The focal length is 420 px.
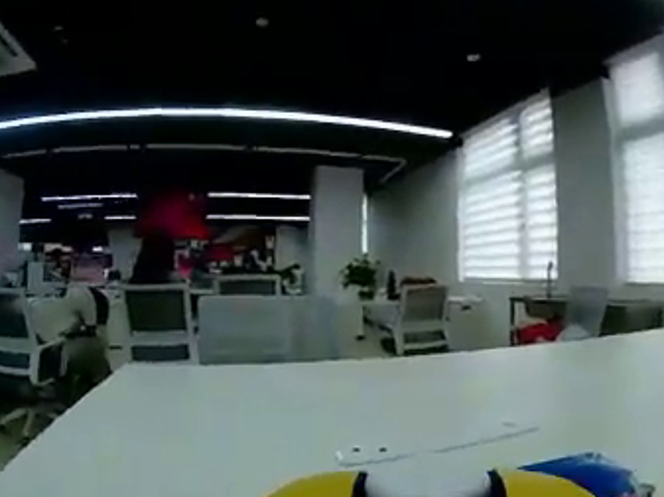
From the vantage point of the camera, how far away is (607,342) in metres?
1.174

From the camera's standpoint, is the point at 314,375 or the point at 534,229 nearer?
the point at 314,375

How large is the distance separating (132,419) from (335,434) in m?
0.372

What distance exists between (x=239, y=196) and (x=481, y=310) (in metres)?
3.305

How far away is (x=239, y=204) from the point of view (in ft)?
17.042

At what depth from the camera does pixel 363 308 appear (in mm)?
3398

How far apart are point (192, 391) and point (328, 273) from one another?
13.454 ft

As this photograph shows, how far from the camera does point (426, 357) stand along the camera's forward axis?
3.763 ft

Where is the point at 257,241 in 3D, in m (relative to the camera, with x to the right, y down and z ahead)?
(-0.951, -0.092, 5.215)

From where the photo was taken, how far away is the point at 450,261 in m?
4.733

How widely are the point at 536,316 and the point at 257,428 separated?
2.624 metres

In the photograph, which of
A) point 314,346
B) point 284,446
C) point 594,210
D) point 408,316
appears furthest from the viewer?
point 408,316

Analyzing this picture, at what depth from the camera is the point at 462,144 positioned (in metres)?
4.654

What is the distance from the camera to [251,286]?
99.44 inches

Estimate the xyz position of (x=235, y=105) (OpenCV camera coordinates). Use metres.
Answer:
(-1.036, -1.430, 4.008)

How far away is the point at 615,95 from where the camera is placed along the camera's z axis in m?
2.394

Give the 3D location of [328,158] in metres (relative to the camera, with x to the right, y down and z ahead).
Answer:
(-0.076, -1.095, 5.074)

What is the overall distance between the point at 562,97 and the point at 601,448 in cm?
333.4

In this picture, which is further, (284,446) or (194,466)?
(284,446)

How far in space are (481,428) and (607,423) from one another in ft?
0.680

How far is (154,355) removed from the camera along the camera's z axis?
2.100m

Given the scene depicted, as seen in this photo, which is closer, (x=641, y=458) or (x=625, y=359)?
(x=641, y=458)

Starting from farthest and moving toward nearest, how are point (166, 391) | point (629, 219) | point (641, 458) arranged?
point (629, 219), point (166, 391), point (641, 458)
